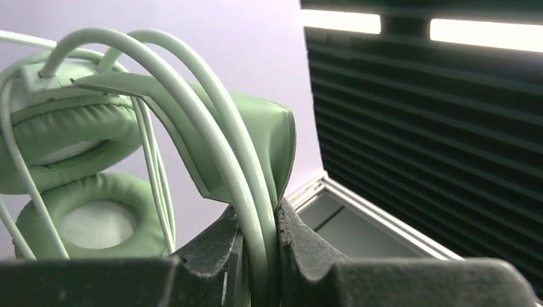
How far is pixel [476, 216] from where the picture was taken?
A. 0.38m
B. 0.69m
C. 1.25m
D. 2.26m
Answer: D
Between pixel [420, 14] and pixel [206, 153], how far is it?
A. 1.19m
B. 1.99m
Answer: B
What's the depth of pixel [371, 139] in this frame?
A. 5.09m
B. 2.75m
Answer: B
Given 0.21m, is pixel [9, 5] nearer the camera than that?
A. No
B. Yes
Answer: A
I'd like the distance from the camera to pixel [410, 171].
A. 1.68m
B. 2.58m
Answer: B
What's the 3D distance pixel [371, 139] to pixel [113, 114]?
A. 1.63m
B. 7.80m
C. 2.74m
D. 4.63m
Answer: C
